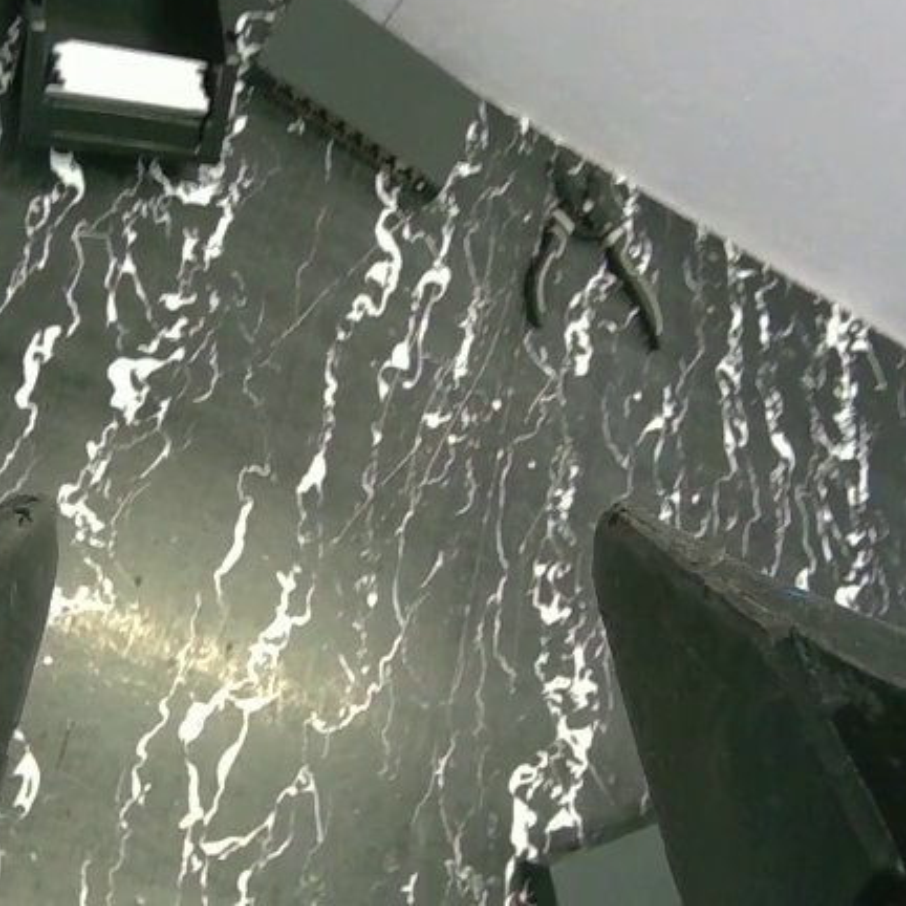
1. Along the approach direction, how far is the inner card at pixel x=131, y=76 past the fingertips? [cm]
40.4 centimeters.
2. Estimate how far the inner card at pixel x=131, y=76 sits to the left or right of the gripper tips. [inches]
Left by 4.6 inches.
